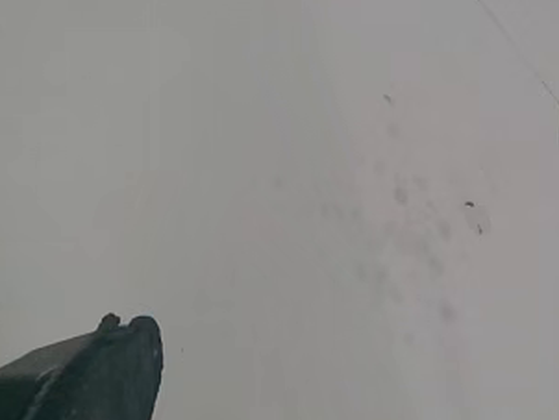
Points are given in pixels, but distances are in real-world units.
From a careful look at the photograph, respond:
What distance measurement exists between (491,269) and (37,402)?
259 millimetres

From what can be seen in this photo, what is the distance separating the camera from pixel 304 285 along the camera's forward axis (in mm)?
239

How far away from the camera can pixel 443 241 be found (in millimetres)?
290

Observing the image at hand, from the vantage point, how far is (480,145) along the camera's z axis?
32.9cm

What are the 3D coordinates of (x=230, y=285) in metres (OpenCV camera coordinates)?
(-0.015, 0.023, 0.222)

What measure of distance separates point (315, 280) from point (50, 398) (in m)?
0.18

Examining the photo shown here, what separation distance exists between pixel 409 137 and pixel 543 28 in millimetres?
160

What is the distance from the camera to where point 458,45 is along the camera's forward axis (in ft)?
1.14

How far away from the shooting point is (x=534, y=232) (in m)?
0.33

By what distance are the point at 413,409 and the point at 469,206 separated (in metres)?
0.10

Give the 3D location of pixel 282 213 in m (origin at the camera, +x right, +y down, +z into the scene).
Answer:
(0.001, 0.001, 0.245)

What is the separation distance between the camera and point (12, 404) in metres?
0.07

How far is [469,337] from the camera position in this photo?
277 millimetres

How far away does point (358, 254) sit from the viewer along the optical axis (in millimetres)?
259

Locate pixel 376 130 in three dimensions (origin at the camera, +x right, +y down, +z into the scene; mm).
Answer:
(39, -32, 290)

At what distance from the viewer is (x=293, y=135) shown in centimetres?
26.1
